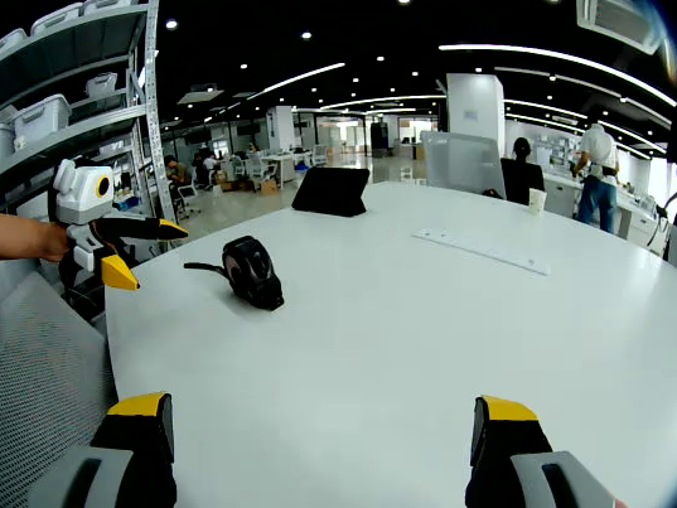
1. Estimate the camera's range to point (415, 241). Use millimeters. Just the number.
516
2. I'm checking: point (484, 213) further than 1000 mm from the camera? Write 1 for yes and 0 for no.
0
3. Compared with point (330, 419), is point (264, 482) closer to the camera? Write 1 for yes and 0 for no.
1
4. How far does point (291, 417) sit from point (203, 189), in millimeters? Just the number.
5942
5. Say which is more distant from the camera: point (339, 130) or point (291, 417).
point (339, 130)
